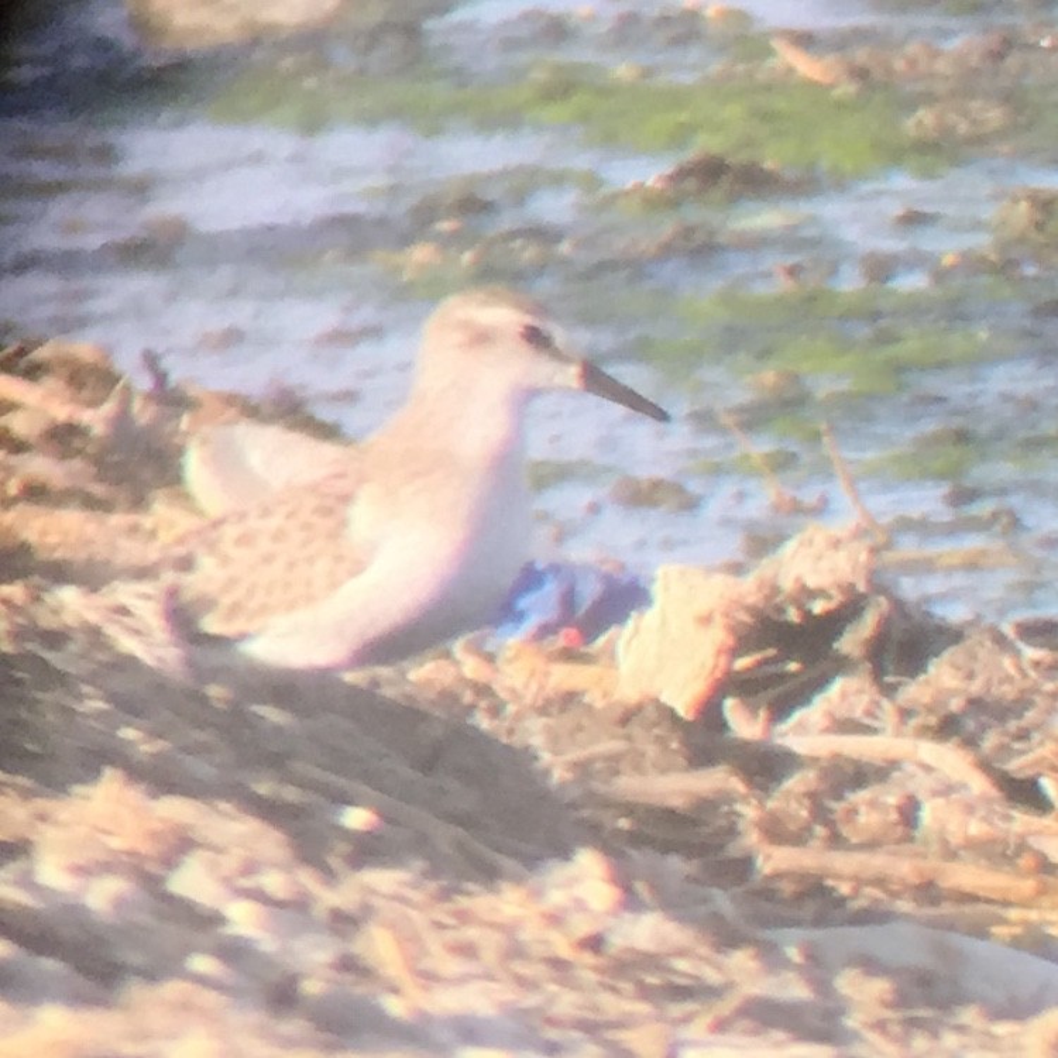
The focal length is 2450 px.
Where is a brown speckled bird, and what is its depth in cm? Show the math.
Position in the image: (384, 501)
Endpoints: (206, 632), (574, 357)
Size in the image = √((574 − 206)² + (632 − 357)²) = 459 px
Physical size ≈ 12.4 cm
Depth = focal length × physical size ÷ size in the image = 2450 × 12.4 ÷ 459 = 66.2 cm
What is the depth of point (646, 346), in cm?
66.4
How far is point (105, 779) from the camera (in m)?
0.642
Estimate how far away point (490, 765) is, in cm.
64.9
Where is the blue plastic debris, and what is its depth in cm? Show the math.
Position in the image: (569, 601)
Endpoints: (501, 614), (648, 591)
Size in the image = √((648 − 501)² + (614 − 591)²) = 149 px
Physical size ≈ 4.0 cm
Depth = focal length × physical size ÷ size in the image = 2450 × 4.0 ÷ 149 = 65.8 cm
